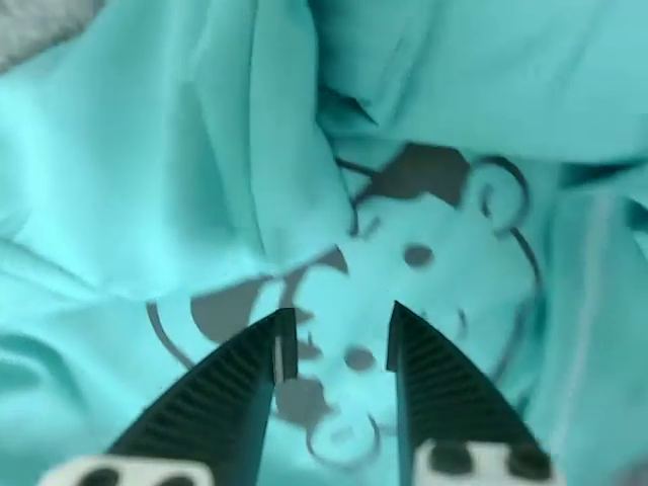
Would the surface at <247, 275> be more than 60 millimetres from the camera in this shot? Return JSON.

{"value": true}

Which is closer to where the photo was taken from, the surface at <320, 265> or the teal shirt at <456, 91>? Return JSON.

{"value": "teal shirt at <456, 91>"}

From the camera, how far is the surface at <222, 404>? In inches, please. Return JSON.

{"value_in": 3.7}

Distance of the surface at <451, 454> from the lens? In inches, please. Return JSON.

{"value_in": 3.0}

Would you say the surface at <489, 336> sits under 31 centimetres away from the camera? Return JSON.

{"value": true}

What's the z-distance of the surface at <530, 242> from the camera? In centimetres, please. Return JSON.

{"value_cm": 15.8}

